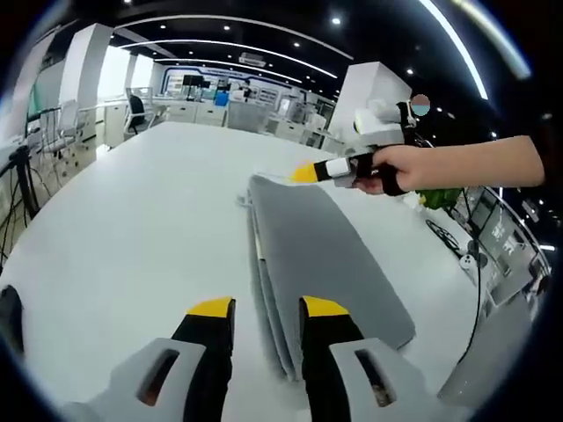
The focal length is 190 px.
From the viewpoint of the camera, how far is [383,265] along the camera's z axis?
0.283 m

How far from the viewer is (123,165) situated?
0.315m

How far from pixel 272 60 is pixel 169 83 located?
3.687m

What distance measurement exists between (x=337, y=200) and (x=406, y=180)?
26.9cm

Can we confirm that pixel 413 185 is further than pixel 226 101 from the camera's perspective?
No

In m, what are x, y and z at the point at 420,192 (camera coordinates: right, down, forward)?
(0.646, -0.094, 0.644)

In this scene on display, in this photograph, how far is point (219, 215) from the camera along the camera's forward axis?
0.905 feet

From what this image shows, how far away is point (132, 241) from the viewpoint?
0.179m

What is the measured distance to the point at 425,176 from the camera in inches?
6.85

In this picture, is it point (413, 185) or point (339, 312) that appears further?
point (413, 185)

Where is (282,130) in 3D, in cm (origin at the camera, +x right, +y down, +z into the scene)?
(11.1, -122.4, 254.9)

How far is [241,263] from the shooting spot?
8.38 inches

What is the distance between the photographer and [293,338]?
0.456 ft

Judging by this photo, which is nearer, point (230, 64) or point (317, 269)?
point (317, 269)

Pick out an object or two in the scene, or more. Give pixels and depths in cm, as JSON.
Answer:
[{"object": "white table", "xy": [132, 229], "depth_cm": 19.3}, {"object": "grey towel", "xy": [325, 255], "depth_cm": 25.1}]

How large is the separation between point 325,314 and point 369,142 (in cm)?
22.4

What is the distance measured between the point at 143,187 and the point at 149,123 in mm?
2047

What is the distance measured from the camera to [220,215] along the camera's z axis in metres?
0.276
